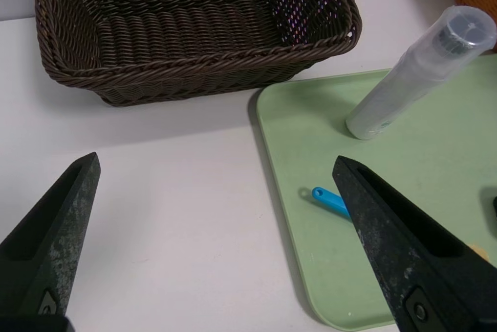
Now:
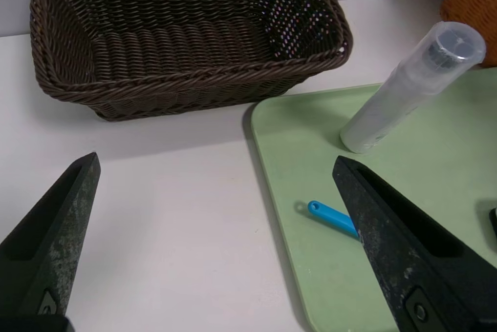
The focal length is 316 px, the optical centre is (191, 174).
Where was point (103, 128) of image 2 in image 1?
[109, 113]
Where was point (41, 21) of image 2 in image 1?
[46, 5]
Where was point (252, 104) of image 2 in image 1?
[258, 90]
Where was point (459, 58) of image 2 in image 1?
[470, 44]
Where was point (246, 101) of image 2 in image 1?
[252, 87]
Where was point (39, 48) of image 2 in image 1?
[44, 33]
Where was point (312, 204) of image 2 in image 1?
[316, 190]
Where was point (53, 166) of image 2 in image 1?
[59, 151]
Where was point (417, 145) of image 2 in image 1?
[423, 132]
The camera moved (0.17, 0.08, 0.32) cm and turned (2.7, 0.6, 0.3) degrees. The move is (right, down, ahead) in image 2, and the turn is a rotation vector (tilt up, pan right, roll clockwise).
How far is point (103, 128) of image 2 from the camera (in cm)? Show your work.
Match in image 1: (109, 113)
Lens distortion: small
With the camera's turn undone = (109, 113) rotated by (-2.7, -0.6, -0.3) degrees = (106, 129)
Shift in x = 106 - 103 = 3 px, too small to triangulate
Depth by eye: about 37.1 cm
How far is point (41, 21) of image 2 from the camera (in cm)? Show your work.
Match in image 1: (46, 5)
Lens distortion: small
With the camera's turn undone = (46, 5) rotated by (-2.7, -0.6, -0.3) degrees = (45, 24)
Shift in x = 45 - 41 = 4 px, too small to triangulate
Depth by eye: about 29.8 cm
